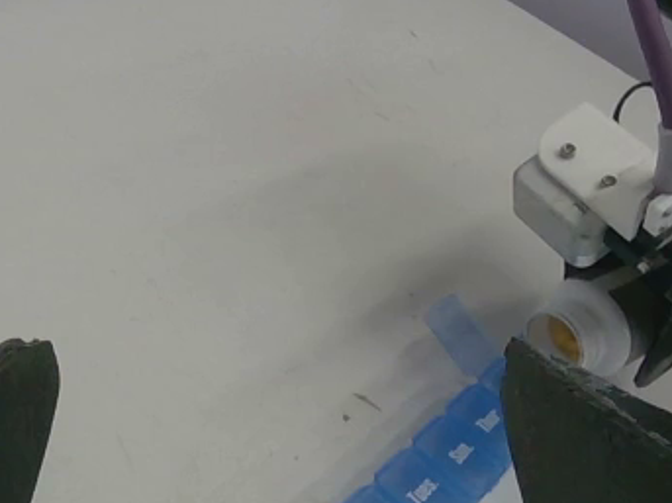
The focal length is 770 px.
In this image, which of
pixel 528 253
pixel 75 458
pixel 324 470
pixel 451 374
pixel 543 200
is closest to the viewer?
pixel 543 200

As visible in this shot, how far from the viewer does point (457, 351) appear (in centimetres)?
38.8

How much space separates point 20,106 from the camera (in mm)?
484

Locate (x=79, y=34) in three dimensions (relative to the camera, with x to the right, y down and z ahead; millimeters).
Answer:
(-192, -163, 563)

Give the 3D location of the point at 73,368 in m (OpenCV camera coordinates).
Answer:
(-0.124, 0.056, 0.353)

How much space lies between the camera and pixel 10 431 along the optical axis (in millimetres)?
123

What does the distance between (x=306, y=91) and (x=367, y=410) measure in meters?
0.285

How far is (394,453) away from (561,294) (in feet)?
0.370

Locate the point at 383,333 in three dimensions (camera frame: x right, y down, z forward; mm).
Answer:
(25, 45, 421)

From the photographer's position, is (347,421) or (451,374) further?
(451,374)

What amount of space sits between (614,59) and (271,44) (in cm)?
36.9

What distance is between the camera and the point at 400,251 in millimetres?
474

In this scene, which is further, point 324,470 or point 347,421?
point 347,421

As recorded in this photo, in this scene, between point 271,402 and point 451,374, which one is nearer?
point 271,402

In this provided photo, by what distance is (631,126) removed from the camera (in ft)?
2.179

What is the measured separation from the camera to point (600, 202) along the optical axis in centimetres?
27.6

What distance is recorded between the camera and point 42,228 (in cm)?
41.2

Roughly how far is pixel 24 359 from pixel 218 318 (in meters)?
0.269

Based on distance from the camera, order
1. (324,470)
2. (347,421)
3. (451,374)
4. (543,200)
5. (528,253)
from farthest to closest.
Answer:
1. (528,253)
2. (451,374)
3. (347,421)
4. (324,470)
5. (543,200)

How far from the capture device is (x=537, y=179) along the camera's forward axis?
29.2 centimetres

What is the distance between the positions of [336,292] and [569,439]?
0.320 meters

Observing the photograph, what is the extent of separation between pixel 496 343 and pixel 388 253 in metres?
0.083

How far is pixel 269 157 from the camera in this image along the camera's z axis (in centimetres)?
50.9
